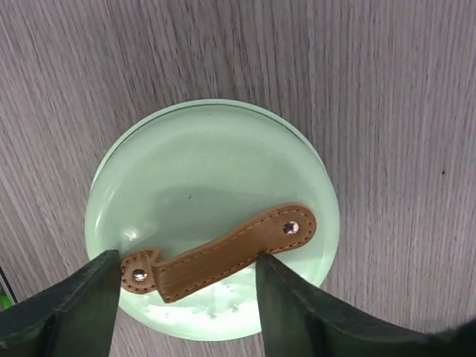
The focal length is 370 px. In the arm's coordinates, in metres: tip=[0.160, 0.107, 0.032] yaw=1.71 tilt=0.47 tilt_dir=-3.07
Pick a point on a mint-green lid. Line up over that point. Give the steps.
Mint-green lid: at (203, 165)
Going straight down, the gripper lands at: (186, 260)
Error right in the picture: about 0.005 m
Error up in the picture: about 0.041 m
Picture right, in the arm's axes = (cos(yaw), sin(yaw)) = (cos(1.71), sin(1.71)) = (-0.139, 0.990)
Picture up, in the arm's axes = (-sin(yaw), cos(yaw)) = (-0.990, -0.139)
Move = error right * picture right + error up * picture up = 0.005 * (-0.139, 0.990) + 0.041 * (-0.990, -0.139) = (-0.041, -0.001) m
Goal = tip + move = (0.160, 0.107) + (-0.041, -0.001) = (0.119, 0.106) m
Length of the move = sqrt((-0.041)^2 + (-0.001)^2) = 0.041 m
Lined up before the move (within 0.02 m)? 0.041 >= 0.02, so no
